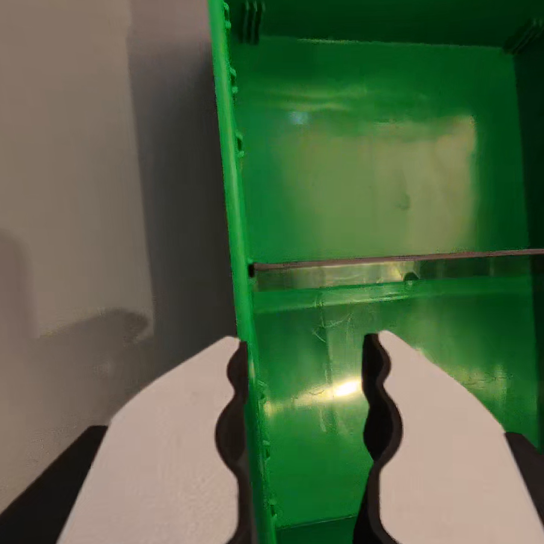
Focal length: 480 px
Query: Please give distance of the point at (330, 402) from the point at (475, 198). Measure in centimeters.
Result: 15
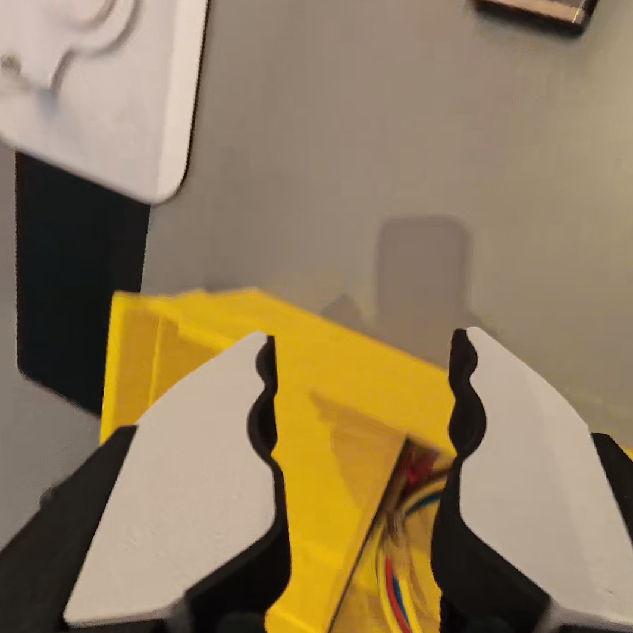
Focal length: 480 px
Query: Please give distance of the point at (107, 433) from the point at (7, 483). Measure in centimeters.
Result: 33
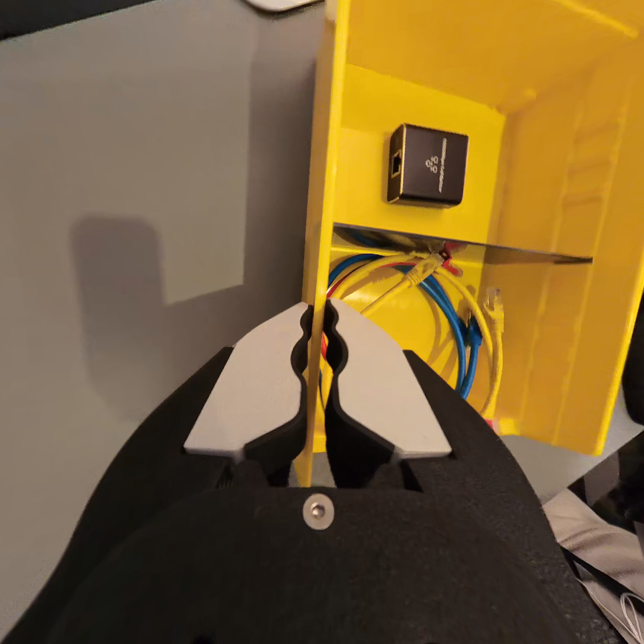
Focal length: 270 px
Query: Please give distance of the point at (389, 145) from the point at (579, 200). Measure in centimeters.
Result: 14
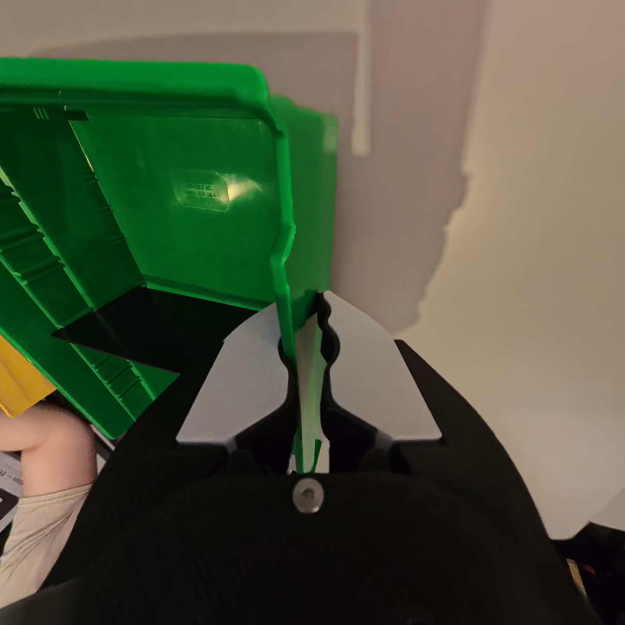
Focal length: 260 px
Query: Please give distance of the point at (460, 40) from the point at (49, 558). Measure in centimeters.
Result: 84
